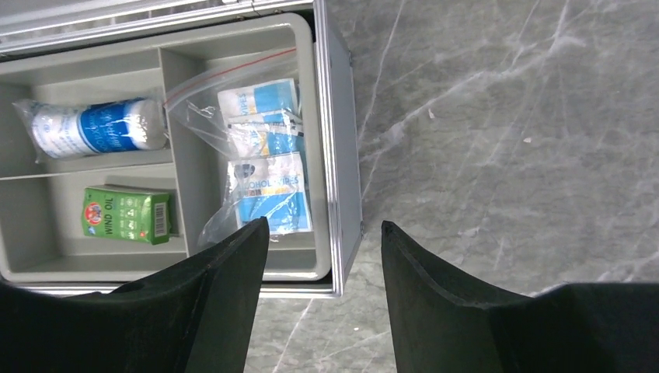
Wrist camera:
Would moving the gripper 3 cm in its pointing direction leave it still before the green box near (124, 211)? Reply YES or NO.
YES

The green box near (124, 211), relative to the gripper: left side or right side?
Hmm, left.

